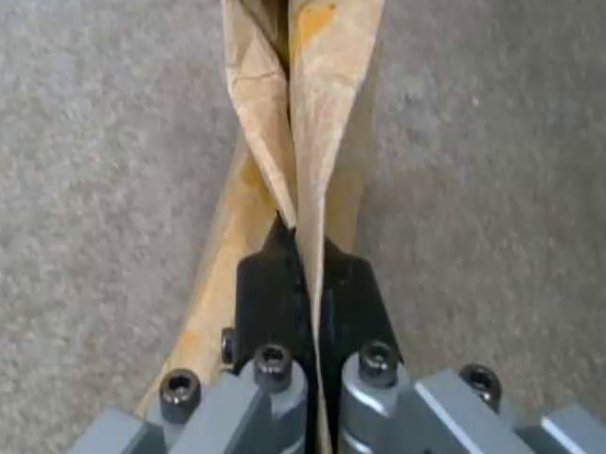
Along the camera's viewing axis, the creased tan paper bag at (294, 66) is 5.3 in out.
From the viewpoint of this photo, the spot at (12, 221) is 7.7 in away.
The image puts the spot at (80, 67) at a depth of 9.4 in.
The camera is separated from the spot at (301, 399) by 3.5 in.
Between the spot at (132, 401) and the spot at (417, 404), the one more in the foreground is the spot at (417, 404).
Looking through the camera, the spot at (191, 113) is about 9.0 in away.
